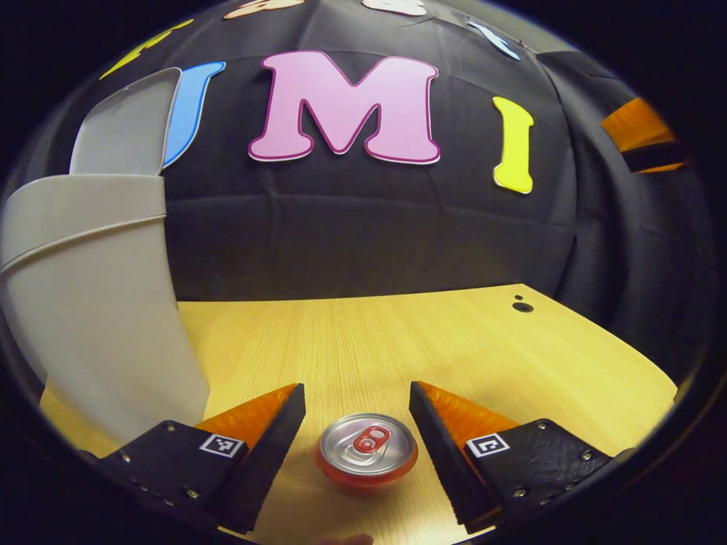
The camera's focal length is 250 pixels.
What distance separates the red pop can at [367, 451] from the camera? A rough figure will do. Around 4 inches.
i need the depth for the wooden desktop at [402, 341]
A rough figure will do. About 16 inches from the camera.
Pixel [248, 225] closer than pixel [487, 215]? yes
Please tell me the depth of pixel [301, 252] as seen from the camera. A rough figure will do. Roughly 19 inches.
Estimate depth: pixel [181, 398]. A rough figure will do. Pixel [181, 398] sits about 7 inches away.
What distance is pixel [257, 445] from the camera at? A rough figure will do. 3 inches or so.
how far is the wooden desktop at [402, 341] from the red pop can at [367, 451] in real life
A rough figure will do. Approximately 12 inches.
